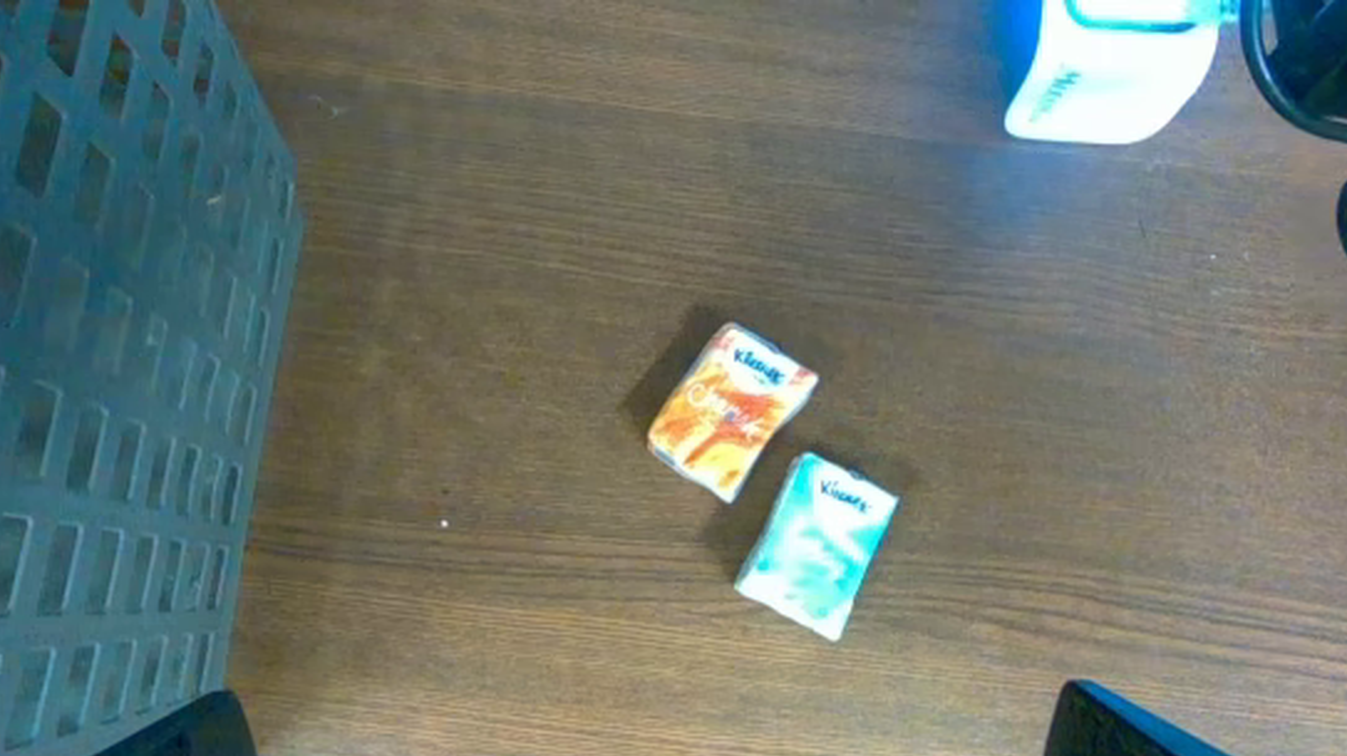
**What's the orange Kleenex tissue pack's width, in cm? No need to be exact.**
Around 5cm

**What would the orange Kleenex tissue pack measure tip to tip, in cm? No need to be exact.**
Around 8cm

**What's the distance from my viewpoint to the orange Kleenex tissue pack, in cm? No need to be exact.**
Around 40cm

